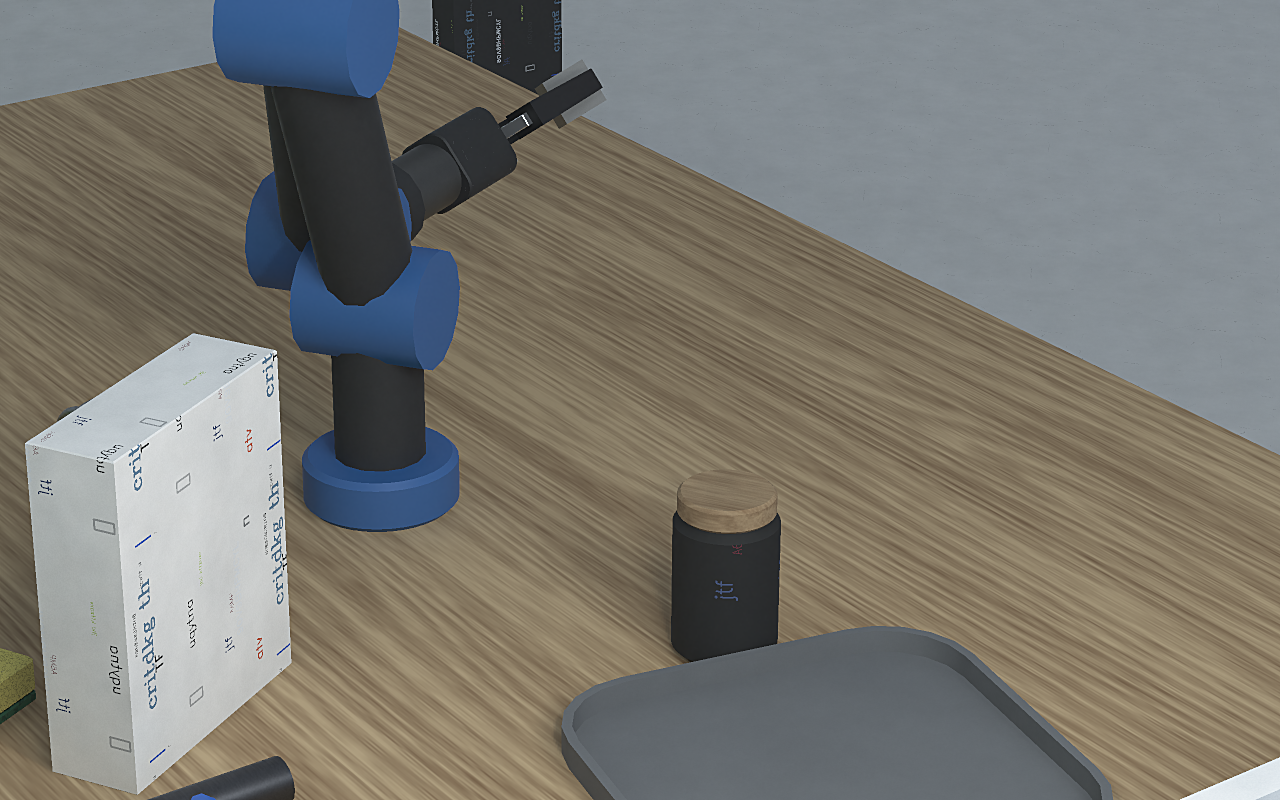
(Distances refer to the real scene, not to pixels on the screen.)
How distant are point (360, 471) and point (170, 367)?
11.28 inches

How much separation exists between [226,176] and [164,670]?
948 millimetres

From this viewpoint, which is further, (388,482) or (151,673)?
(388,482)

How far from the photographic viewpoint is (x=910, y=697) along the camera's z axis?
70.62 inches

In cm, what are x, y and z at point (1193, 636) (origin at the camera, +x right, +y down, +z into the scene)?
(33.6, 14.4, 186.9)

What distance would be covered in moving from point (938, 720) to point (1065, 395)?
477mm

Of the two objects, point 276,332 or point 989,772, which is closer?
point 989,772

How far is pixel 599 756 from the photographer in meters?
1.732

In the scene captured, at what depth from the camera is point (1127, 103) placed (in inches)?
186.31

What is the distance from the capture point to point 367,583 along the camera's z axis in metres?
1.924

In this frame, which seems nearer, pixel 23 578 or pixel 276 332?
pixel 23 578

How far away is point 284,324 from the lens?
7.530 ft

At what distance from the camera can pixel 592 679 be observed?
1.817m

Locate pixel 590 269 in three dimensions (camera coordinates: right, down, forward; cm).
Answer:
(-3.9, -10.2, 239.8)

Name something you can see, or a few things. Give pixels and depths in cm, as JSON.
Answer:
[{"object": "box", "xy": [160, 559], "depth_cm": 167.2}]

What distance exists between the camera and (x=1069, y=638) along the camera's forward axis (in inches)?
73.45

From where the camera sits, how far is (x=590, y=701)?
176.6 cm

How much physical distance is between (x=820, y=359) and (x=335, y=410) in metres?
0.416
